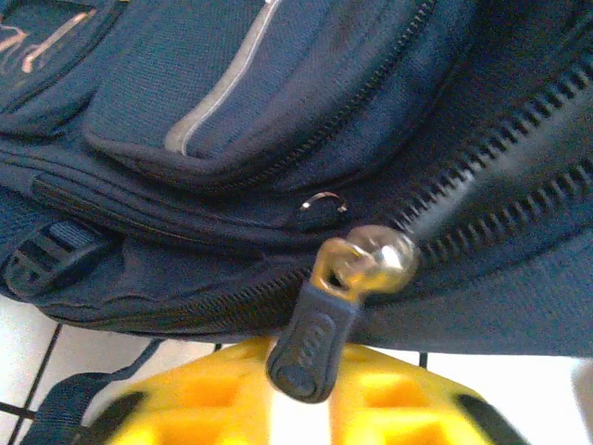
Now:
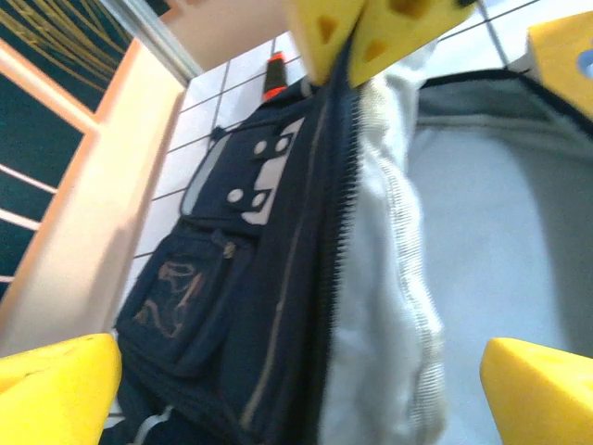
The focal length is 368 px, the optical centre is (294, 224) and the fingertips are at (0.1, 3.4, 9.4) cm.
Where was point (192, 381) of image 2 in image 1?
[34, 139]
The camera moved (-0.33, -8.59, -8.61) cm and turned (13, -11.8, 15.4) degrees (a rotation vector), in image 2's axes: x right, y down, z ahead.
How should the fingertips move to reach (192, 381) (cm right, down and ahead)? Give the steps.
Match in image 1: (34, 139)
Lens distortion: small
Without the rotation = (34, 139) rotated by (-13, 11.8, -15.4) degrees = (134, 282)
Shift in y = 282 - 381 = -99 px
Pixels from centre = 282 - 224 = 58 px
Depth = (focal length × move down - pixels from centre × move ahead) / shift = (368 × (-8.59) - 58 × (-8.61)) / (-99) = (-3161.12 - (-499.38)) / (-99) = -2661.74 / (-99) = 26.9 cm
Right of the camera ≈ -7.6 cm
Down from the camera ≈ 11.6 cm
Offset = (right, down, depth) - fingertips = (-7.6, 11.6, 26.9) - (0.1, 3.4, 9.4) = (-7.7, 8.2, 17.5) cm
Between the fingers? no
